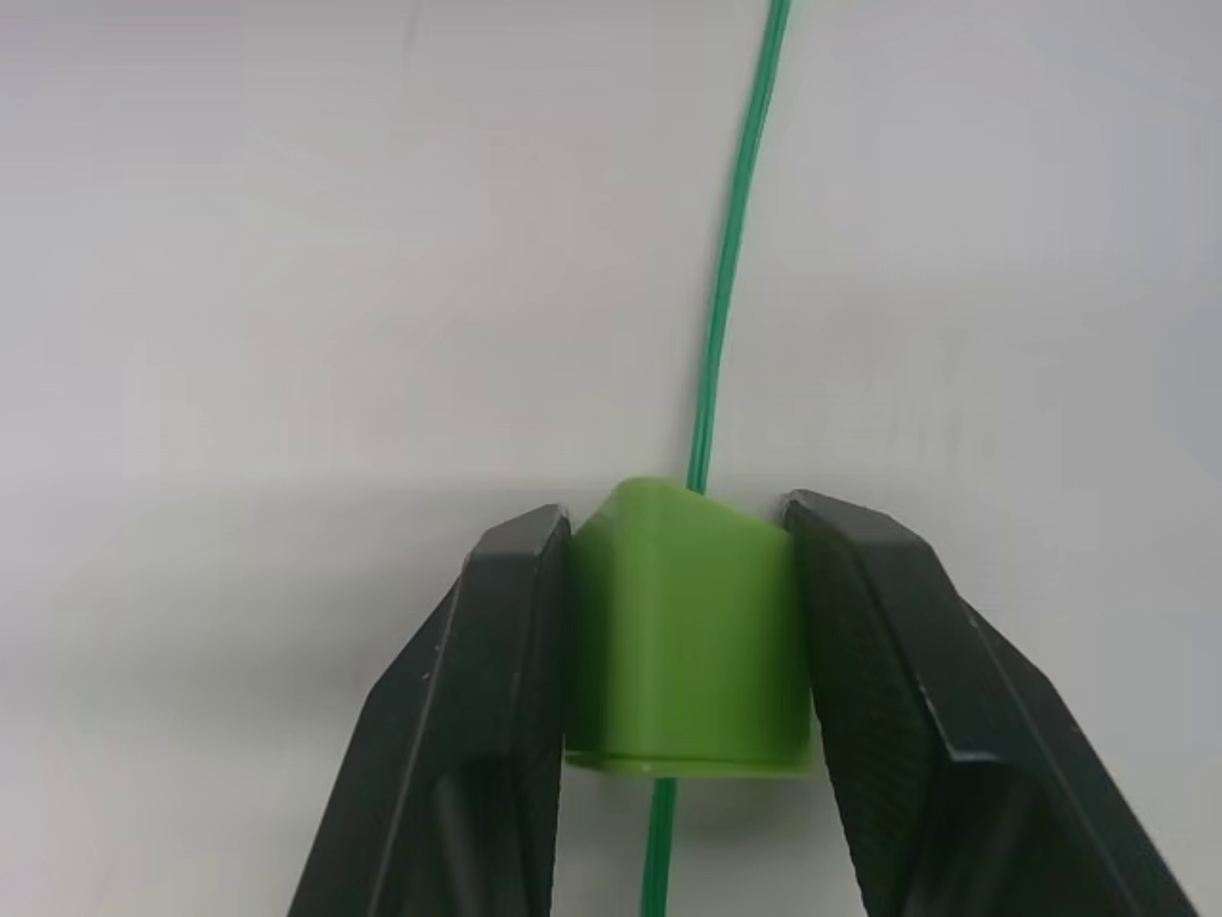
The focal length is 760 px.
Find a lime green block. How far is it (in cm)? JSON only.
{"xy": [684, 629], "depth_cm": 8.0}
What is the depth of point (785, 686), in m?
0.084
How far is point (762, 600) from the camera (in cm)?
8.5
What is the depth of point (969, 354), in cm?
10.5
